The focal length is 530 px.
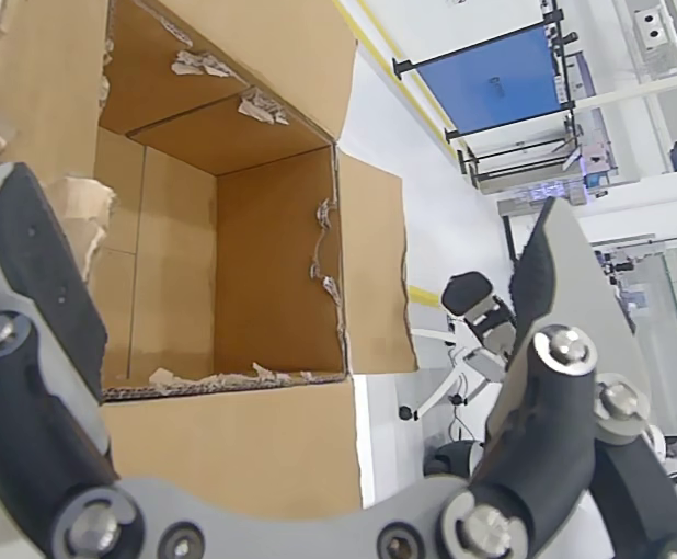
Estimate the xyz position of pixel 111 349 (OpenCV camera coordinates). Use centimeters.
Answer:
(-19.1, 5.9, 44.3)

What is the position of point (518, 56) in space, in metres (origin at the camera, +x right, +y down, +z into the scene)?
(1.240, -1.514, 3.462)

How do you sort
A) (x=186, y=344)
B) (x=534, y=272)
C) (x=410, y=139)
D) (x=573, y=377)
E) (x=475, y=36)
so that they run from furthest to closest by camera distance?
(x=410, y=139) > (x=475, y=36) > (x=186, y=344) > (x=534, y=272) > (x=573, y=377)

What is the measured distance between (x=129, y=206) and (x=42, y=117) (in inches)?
12.74

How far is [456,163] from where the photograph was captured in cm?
491.0

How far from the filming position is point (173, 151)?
50.5 centimetres

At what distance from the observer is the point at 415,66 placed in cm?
355.5

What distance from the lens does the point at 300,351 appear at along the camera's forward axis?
0.521 meters

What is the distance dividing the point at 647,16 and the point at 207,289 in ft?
20.142

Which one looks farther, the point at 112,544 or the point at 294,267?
the point at 294,267

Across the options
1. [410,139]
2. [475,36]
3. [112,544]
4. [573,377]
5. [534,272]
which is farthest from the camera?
[410,139]

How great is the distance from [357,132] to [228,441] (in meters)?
2.846

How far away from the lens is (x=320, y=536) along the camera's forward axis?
2.64 inches

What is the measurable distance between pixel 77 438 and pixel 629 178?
252.44 inches

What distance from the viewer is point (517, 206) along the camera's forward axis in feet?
18.742

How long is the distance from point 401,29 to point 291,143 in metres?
3.091

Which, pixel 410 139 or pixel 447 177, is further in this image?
pixel 447 177

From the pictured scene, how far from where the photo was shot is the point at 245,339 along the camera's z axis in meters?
0.549

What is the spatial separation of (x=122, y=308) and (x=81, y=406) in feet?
1.315

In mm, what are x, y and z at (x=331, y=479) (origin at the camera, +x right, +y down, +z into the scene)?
(-6, 149, 429)

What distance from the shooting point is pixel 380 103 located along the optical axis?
340.2 centimetres

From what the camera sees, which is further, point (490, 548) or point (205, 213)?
point (205, 213)

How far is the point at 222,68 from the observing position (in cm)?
36.4
